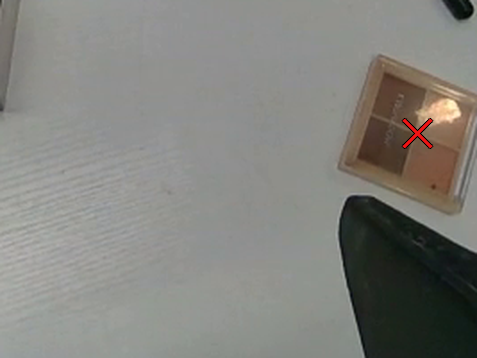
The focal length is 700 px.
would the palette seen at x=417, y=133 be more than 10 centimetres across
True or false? false
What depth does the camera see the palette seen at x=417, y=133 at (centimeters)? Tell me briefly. Estimated at 37.4 centimetres.
